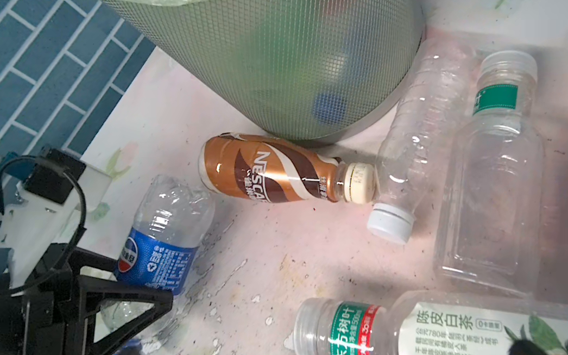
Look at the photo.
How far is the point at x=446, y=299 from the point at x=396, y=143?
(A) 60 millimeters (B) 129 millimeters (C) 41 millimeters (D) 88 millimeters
B
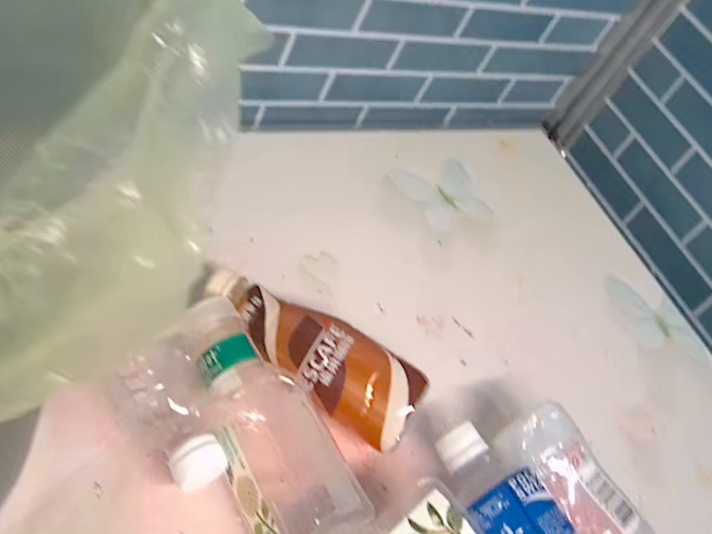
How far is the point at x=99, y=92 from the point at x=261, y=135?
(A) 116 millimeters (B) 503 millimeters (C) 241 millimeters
B
